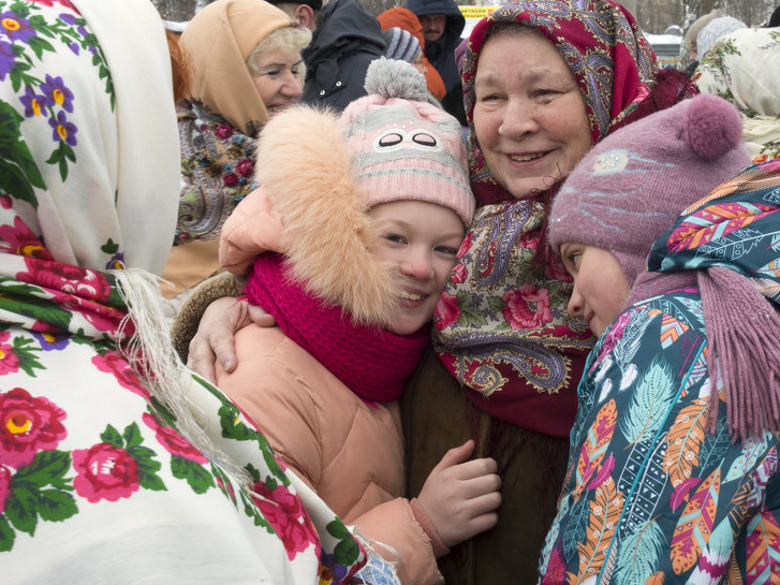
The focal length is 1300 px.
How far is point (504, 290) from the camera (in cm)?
163.3
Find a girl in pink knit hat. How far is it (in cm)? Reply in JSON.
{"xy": [356, 312], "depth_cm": 160.8}
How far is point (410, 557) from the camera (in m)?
1.563
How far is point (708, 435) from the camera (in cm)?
125.6
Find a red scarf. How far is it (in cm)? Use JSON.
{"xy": [509, 234], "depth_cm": 162.7}
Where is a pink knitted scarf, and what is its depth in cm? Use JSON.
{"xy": [335, 335], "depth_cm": 163.1}
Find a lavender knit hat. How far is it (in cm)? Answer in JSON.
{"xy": [647, 179], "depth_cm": 146.7}
